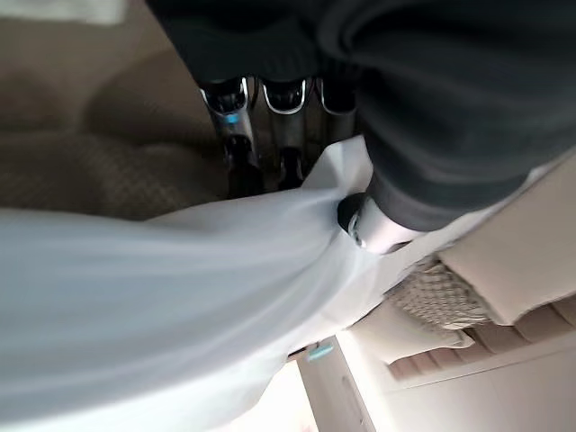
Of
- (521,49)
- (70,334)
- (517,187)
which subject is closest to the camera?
(521,49)

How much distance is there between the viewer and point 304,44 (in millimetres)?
63

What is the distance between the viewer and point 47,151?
0.413 feet

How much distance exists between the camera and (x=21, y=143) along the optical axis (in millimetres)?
123

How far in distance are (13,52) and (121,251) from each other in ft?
0.330

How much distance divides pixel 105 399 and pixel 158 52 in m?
0.150

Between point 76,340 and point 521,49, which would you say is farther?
point 76,340

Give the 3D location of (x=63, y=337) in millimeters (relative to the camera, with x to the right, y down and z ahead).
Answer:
(-80, 36, 98)

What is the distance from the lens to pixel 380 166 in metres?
0.071

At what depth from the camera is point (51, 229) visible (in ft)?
0.292

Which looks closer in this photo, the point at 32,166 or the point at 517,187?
the point at 517,187

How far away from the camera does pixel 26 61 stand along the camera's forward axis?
11.9 centimetres

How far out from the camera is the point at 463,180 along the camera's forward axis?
0.203 ft

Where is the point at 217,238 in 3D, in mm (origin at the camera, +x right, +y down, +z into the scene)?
(-31, 3, 112)

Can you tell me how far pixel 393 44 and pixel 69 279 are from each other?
0.374 feet

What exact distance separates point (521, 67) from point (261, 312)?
0.127m

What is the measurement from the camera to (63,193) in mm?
121
